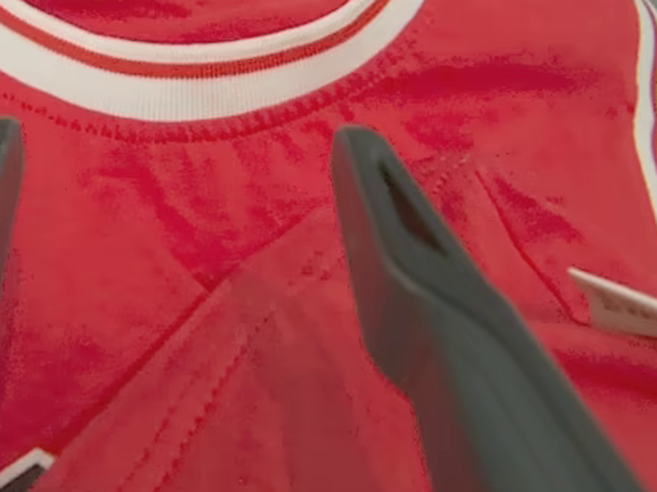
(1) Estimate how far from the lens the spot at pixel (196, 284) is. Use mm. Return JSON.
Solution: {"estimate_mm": 168}
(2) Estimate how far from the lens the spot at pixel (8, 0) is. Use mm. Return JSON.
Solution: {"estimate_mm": 162}
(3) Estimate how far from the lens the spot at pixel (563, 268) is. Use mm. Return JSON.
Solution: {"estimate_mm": 201}
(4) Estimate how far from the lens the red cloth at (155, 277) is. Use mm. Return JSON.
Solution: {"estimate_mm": 163}
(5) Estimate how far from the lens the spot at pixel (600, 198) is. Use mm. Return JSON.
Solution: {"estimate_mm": 220}
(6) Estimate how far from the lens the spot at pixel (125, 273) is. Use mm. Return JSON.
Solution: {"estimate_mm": 159}
